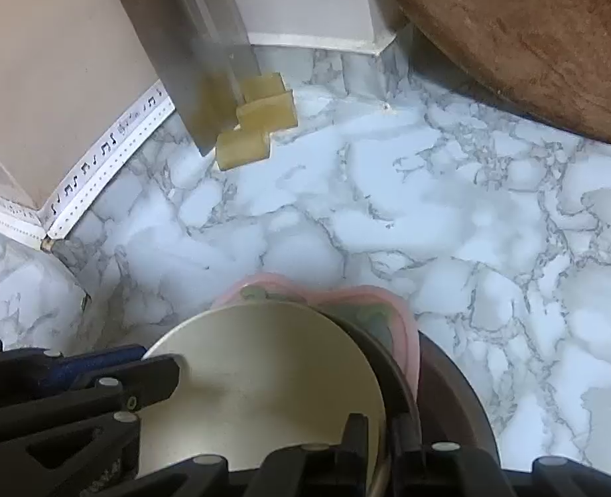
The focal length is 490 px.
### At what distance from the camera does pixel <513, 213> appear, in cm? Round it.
30 cm

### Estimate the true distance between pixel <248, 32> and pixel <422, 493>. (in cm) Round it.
42 cm

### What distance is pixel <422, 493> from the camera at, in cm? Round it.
9 cm

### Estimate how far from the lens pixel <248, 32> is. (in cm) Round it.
42 cm

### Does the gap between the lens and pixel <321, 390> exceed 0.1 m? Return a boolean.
True

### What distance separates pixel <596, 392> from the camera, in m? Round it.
0.22 m

